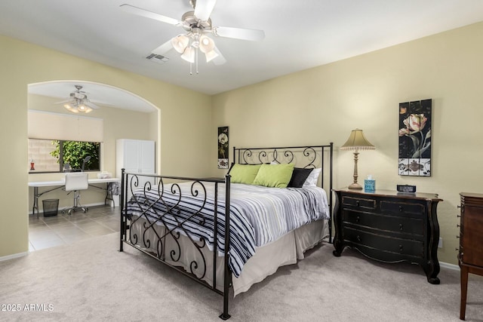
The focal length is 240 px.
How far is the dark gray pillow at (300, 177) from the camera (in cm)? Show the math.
Opposite edges: (287, 186), (313, 168)
Real span ≈ 44.2 cm
Apparent span = √((313 − 287)² + (186 − 168)²) = 32 px
Distance from the camera = focal length × real span / apparent span = 240 × 44.2 / 32 = 331.5 cm
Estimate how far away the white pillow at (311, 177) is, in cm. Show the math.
Opposite edges: (320, 167), (308, 187)
Real span ≈ 31.2 cm
Apparent span = √((320 − 308)² + (187 − 167)²) = 23 px
Distance from the camera = focal length × real span / apparent span = 240 × 31.2 / 23 = 325.6 cm
